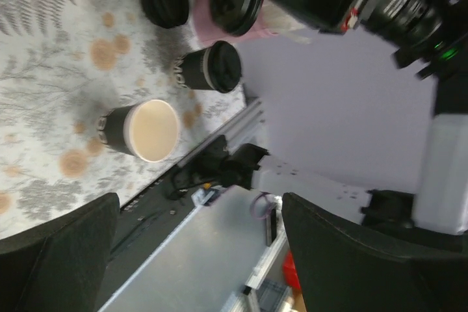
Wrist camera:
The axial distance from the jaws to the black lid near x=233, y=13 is 21.4 cm.
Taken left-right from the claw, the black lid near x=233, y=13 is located 3.1 cm to the right.
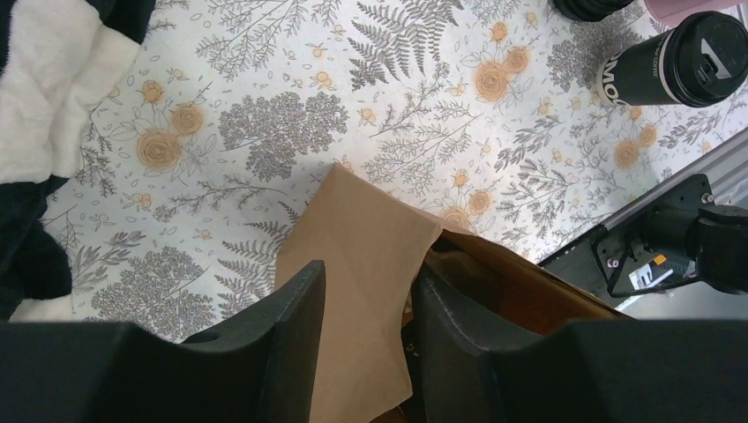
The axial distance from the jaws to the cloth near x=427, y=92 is 29.7 cm.
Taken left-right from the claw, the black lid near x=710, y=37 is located 32.2 cm to the right.
